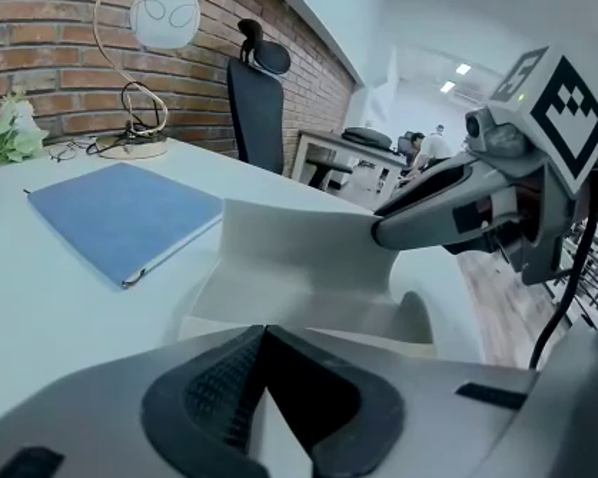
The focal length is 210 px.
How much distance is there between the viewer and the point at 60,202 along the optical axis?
148mm

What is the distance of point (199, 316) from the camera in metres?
0.131

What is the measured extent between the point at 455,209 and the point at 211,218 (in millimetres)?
204

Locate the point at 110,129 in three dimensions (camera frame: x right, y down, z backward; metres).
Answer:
(-0.520, -0.307, -0.425)

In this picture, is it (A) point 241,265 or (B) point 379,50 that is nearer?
(A) point 241,265

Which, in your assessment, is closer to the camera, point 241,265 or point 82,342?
point 82,342

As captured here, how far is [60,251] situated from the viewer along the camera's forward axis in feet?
0.371

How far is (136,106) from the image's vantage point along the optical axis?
463 mm

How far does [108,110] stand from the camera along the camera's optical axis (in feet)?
1.288

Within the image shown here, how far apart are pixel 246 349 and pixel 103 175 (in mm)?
300

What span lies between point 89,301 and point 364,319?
0.196 m

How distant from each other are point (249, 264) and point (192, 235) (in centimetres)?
6.3

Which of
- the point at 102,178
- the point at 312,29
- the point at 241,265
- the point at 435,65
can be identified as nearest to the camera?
the point at 241,265

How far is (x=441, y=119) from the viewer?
3.805 m

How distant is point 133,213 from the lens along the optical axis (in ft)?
0.569

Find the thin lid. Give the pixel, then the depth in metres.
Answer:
(299, 239), 0.163 metres

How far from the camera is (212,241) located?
0.189 m

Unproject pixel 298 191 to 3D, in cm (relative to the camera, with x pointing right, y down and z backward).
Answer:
(0.0, -8.1, -36.1)
